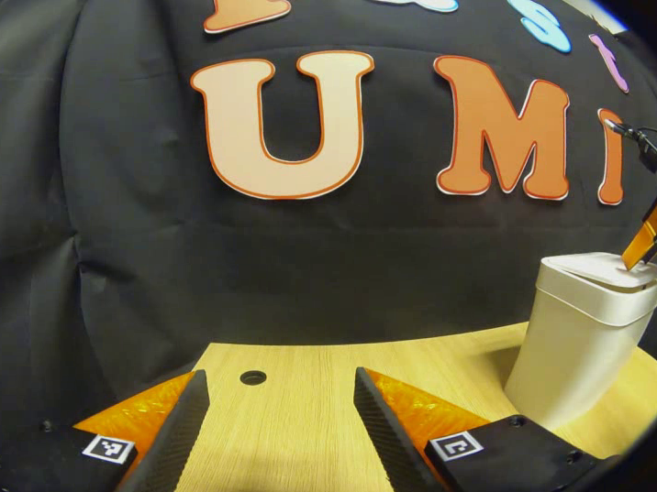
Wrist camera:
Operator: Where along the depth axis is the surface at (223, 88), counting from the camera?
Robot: Depth: 41.7 cm.
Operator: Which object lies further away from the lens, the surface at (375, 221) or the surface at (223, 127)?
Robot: Farther: the surface at (375, 221)
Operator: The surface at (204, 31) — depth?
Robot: Maybe 36.9 cm.
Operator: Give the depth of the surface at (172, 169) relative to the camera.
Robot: Looks like 47.4 cm.
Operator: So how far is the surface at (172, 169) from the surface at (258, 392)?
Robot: ~53.0 cm
